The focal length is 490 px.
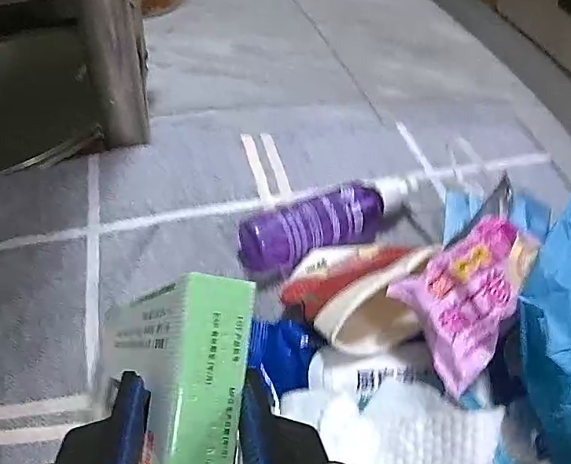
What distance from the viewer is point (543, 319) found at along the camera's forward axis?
0.180 metres

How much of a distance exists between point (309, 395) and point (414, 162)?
0.233m

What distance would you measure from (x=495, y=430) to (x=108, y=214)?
259 mm

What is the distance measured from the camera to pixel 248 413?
3.97 inches

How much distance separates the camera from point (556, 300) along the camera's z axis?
184 mm

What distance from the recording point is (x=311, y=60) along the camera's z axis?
0.951m

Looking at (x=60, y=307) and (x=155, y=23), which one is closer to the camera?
(x=60, y=307)

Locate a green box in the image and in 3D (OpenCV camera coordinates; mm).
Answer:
(186, 384), at (-22, 35, 106)

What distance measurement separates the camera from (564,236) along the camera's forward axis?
0.654 ft

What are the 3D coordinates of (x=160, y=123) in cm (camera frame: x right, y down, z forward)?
(-20.1, -18.0, 76.5)

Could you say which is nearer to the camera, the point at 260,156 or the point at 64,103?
the point at 260,156

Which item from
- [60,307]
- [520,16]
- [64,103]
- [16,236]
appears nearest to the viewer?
[60,307]

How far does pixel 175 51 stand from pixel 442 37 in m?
0.663

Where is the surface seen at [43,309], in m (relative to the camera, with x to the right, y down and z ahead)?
(-0.137, 0.044, 0.249)

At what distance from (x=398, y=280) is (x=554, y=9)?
3.131 ft

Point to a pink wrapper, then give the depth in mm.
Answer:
(469, 297), 205 mm

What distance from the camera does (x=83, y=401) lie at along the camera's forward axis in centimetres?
21.6

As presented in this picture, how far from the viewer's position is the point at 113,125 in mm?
339

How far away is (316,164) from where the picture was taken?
1.163 ft

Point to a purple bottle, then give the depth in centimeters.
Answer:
(311, 226), 27.7 centimeters
